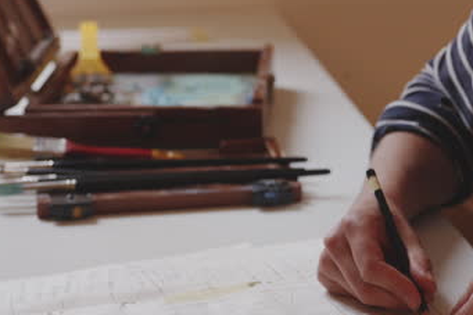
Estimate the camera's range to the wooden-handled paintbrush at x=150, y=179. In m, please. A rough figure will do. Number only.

1.10

